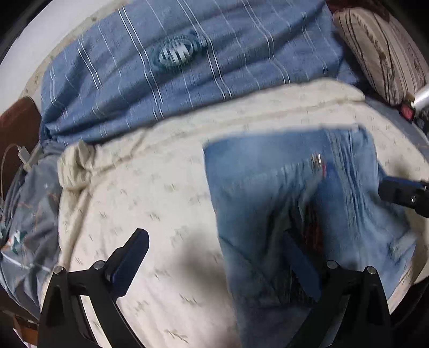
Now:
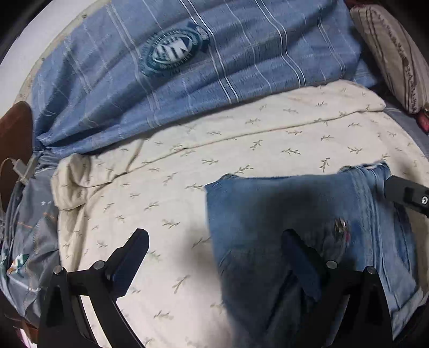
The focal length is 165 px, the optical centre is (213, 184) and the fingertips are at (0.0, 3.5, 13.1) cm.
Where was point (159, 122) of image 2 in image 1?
[162, 113]
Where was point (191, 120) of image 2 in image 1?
[189, 112]
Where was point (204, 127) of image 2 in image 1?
[202, 116]
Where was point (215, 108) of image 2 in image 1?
[211, 102]
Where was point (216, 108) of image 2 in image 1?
[211, 102]
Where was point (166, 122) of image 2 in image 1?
[168, 114]
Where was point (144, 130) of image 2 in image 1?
[148, 120]
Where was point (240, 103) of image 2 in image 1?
[232, 98]
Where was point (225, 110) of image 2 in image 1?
[219, 104]
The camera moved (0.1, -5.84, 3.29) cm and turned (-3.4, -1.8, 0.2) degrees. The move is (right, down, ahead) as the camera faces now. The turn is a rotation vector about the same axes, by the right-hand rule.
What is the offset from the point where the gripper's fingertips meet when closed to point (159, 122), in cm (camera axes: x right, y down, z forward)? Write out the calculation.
Match in image 1: (162, 113)
Lens distortion: too large to triangulate
Depth by eye ≈ 29.7 cm
Right of the camera ≈ -10.7 cm
Down from the camera ≈ -12.1 cm
Offset = (right, down, depth) - fingertips = (-10.7, -12.1, 29.7) - (0.0, 3.5, 13.1) = (-10.7, -15.6, 16.6) cm
Between the fingers? no
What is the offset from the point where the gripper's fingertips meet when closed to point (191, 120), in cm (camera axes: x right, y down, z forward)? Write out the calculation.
Match in image 1: (189, 112)
Lens distortion: too large to triangulate
Depth by eye ≈ 30.9 cm
Right of the camera ≈ -4.5 cm
Down from the camera ≈ -12.8 cm
Offset = (right, down, depth) - fingertips = (-4.5, -12.8, 30.9) - (0.0, 3.5, 13.1) = (-4.5, -16.3, 17.8) cm
Between the fingers? no
